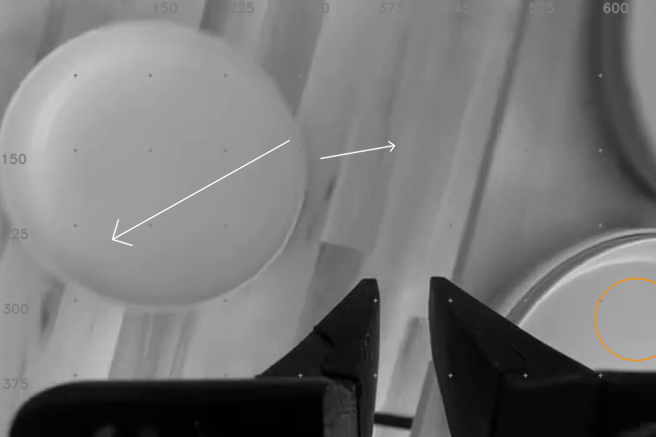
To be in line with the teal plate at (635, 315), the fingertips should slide 0.122 metres to the right.
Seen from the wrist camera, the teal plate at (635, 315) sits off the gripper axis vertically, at 0.056 metres down.
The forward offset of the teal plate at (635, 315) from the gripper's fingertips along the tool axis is 0.077 metres.
